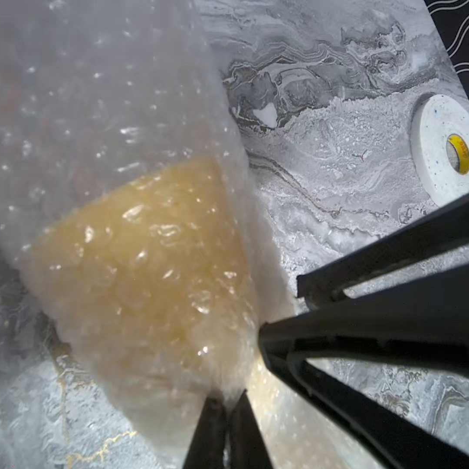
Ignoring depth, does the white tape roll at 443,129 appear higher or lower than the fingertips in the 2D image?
Higher.
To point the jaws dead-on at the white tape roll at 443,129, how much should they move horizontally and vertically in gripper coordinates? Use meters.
Right by 0.224 m, up by 0.055 m.
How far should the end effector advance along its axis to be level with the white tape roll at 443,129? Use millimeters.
265 mm.
